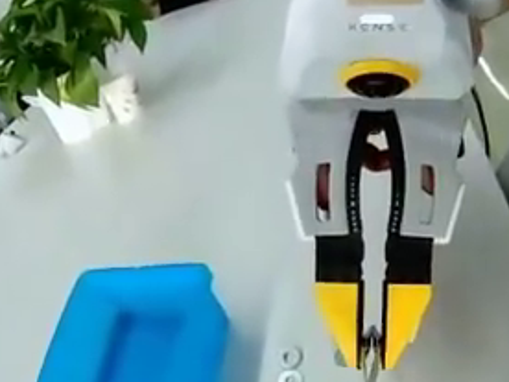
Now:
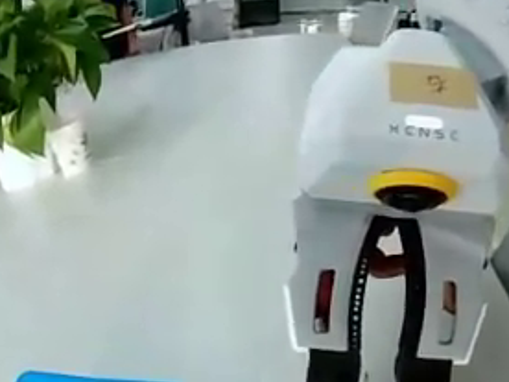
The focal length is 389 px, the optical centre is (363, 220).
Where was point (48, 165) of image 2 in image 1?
[104, 115]
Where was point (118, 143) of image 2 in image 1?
[167, 88]
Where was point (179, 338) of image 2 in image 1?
[216, 240]
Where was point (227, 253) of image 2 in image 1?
[261, 171]
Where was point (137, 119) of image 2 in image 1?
[185, 66]
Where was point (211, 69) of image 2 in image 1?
[254, 12]
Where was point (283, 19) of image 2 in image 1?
out of view
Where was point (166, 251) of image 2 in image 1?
[209, 174]
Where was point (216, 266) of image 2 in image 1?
[251, 182]
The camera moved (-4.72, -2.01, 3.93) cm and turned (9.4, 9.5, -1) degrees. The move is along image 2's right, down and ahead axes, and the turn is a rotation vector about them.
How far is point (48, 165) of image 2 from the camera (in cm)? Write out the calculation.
Match in image 1: (104, 115)
Lens distortion: too large to triangulate
Estimated depth ≈ 45.6 cm
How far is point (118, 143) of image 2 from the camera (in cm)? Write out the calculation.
Match in image 1: (167, 88)
Lens distortion: too large to triangulate
Estimated depth ≈ 55.2 cm
